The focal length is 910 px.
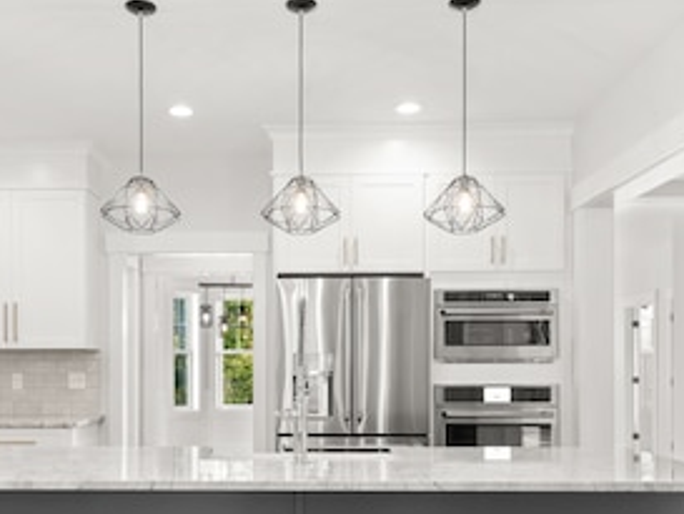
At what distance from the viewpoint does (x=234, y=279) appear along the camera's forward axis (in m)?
7.72

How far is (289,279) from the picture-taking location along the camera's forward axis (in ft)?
18.2

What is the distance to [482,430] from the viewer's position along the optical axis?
5446mm

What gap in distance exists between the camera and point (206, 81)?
15.5ft

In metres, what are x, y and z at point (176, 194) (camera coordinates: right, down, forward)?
(-1.16, -0.43, 6.39)

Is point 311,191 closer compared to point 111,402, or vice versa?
point 311,191

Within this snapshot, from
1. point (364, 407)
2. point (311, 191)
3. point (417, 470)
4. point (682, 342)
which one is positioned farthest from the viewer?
point (682, 342)

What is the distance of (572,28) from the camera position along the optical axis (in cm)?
411

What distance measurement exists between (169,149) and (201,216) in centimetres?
51

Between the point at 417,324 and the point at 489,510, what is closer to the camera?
the point at 489,510

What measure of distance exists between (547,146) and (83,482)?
3848 millimetres

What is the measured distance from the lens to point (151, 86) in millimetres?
4786

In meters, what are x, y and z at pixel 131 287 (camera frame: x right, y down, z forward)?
(-1.51, 0.22, 6.43)

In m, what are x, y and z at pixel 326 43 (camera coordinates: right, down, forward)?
(-0.07, -0.94, 4.21)

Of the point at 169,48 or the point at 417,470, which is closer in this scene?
the point at 417,470

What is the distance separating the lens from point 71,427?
5.54 metres

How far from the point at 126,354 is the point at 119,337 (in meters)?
0.17

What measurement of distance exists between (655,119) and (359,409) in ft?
7.57

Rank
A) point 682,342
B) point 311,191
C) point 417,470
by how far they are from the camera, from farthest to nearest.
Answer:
point 682,342
point 311,191
point 417,470

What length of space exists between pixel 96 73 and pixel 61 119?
0.90m

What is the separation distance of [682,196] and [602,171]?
1375 mm

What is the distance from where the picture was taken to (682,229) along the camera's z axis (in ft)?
24.2

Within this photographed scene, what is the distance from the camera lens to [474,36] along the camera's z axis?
416 cm
